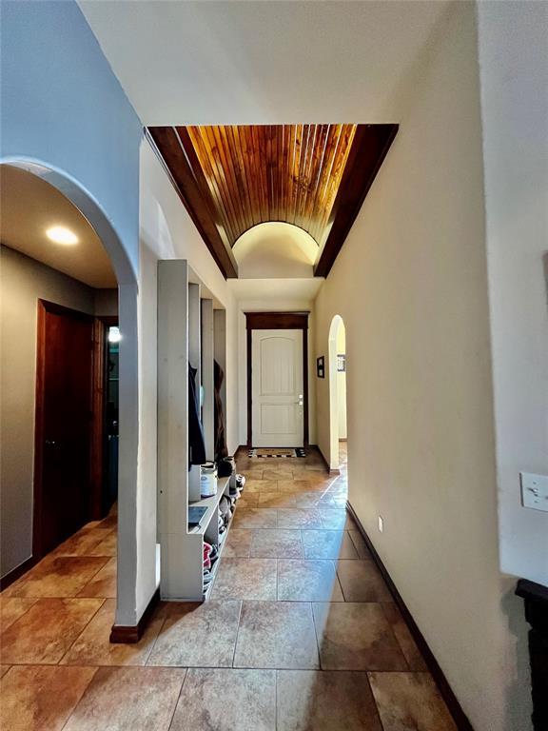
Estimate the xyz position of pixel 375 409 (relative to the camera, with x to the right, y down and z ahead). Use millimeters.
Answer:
(756, 330, 2223)

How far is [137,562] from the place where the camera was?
155cm

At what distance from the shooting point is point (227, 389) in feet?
13.9

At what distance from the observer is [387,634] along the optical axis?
5.20ft

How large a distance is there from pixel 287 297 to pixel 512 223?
447cm

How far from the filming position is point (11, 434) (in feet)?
6.98

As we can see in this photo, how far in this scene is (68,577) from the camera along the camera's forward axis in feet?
6.91

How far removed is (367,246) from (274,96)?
1.17 m

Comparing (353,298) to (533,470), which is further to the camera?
(353,298)

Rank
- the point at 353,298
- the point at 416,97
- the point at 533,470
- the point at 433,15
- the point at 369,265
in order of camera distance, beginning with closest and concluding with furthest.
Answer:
the point at 533,470 < the point at 433,15 < the point at 416,97 < the point at 369,265 < the point at 353,298

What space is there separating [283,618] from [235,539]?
2.94 feet

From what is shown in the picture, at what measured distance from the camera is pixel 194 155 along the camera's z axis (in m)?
2.02

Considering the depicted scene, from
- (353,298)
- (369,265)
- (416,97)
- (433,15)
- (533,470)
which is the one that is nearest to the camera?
(533,470)

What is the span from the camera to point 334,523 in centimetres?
279

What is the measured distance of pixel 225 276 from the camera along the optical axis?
13.6 ft

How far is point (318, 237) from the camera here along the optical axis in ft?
12.8

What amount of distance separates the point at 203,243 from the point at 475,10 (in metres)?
2.43

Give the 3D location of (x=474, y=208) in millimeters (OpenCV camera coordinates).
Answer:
(716, -559, 1064)

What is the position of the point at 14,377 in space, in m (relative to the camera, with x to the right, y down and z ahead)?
(-1.88, 0.09, 2.16)

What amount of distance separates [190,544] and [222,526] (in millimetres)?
786

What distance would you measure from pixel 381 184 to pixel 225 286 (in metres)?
2.63

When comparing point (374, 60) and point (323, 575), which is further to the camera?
point (323, 575)

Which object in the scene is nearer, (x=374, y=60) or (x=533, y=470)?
(x=533, y=470)
